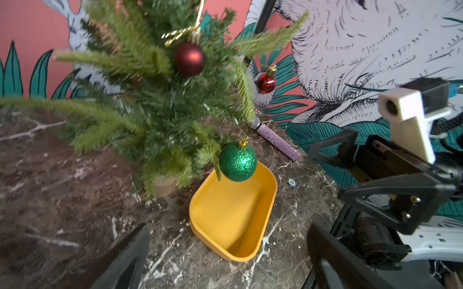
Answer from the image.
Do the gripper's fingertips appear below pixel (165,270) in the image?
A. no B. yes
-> A
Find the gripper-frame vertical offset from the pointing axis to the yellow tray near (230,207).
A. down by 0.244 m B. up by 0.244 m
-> A
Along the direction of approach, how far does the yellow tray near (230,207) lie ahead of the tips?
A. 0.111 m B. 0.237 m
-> B
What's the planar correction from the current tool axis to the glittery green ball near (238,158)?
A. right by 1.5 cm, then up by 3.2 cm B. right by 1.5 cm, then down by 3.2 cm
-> B
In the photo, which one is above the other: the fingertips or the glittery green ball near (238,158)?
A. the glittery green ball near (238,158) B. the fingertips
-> A
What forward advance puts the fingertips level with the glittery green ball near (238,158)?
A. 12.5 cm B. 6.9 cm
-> A
